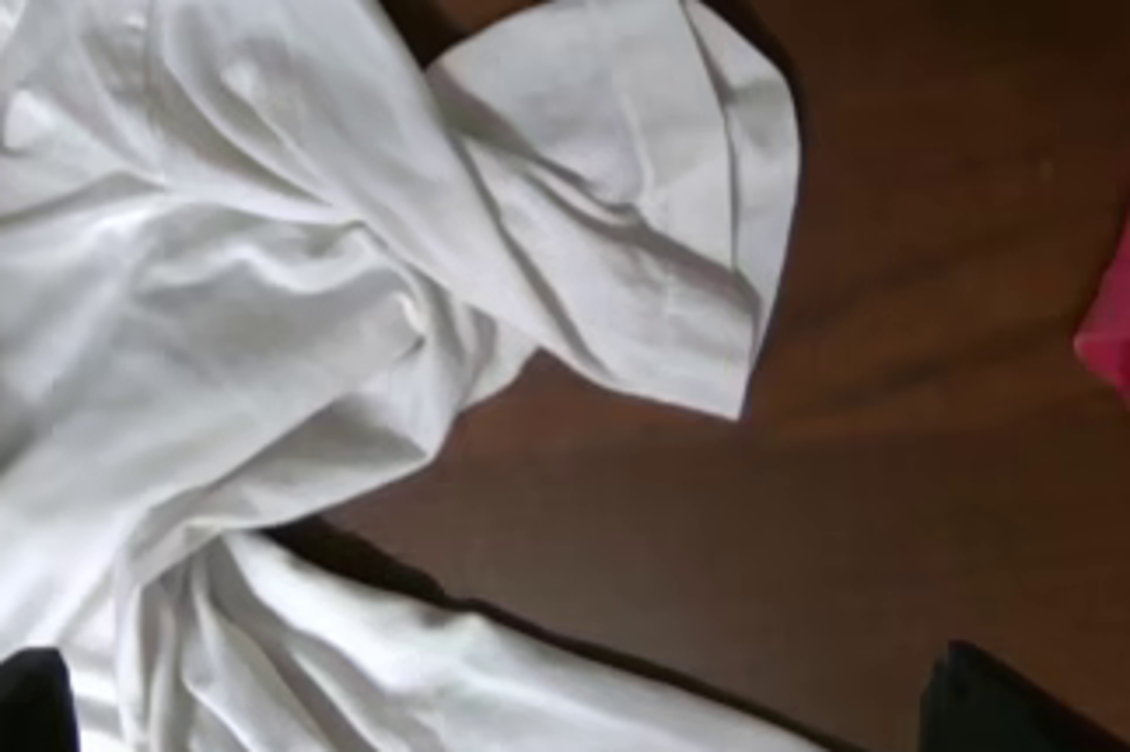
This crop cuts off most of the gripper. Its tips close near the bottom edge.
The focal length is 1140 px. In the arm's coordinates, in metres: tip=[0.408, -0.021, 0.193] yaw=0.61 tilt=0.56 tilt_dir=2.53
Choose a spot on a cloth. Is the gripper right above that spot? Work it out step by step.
Cloth: at (138, 253)
Going straight down, the gripper lands at: (660, 530)
Gap right in the image ≈ -0.145 m
Gap up in the image ≈ 0.075 m
Image right, in the arm's axes = (cos(yaw), sin(yaw)) = (cos(0.61), sin(0.61)) = (0.820, 0.573)
Image up, in the arm's axes = (-sin(yaw), cos(yaw)) = (-0.573, 0.820)
Move = gap right · image right + gap up · image up = -0.145 · (0.820, 0.573) + 0.075 · (-0.573, 0.820) = (-0.162, -0.022) m
Target = tip + move = (0.408, -0.021) + (-0.162, -0.022) = (0.246, -0.043) m
Length of the move = √((-0.162)² + (-0.022)²) = 0.163 m
Lined up (within 0.02 m)? 0.163 ≥ 0.02, so no
